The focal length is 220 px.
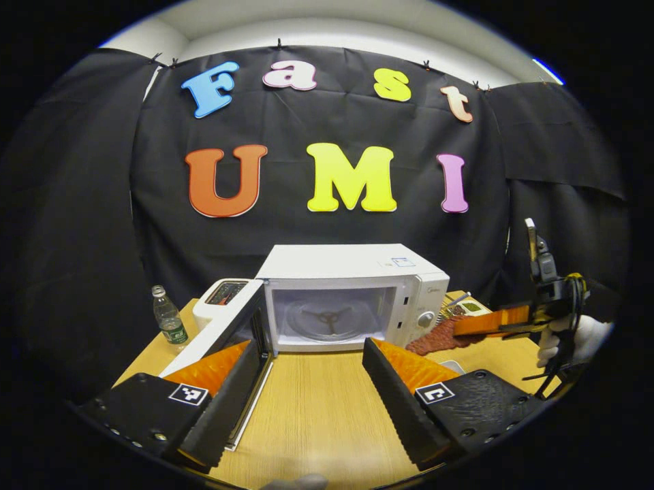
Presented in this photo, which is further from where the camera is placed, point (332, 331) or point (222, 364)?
point (332, 331)

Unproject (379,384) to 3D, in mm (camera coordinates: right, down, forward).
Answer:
(33, 94, 102)

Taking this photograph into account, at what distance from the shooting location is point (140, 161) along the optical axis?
537 millimetres

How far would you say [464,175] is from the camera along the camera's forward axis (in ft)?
2.591

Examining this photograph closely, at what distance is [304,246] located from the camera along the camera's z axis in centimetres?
61.2

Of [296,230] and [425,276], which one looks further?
[296,230]

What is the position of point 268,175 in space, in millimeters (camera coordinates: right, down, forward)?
(-201, -273, 700)

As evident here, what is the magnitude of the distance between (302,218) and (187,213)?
42.1 centimetres

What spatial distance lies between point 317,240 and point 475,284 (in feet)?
2.725

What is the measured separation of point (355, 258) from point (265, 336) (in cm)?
28.4

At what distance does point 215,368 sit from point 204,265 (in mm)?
713

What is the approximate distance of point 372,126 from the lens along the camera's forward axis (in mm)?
735

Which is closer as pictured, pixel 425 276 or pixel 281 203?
pixel 425 276

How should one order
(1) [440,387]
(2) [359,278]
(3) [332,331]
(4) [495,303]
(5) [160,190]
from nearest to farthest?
(1) [440,387] < (2) [359,278] < (3) [332,331] < (5) [160,190] < (4) [495,303]

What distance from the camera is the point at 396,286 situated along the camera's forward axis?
0.424 m

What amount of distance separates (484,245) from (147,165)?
4.944 feet

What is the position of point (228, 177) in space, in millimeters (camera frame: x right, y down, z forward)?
(-338, -270, 667)

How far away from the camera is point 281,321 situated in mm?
528

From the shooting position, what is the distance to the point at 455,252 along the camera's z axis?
861 millimetres

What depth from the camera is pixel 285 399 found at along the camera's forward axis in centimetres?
31.7

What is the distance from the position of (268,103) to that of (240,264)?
70.0cm

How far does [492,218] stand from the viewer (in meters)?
0.842

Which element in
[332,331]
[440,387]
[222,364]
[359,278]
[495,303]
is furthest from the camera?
[495,303]
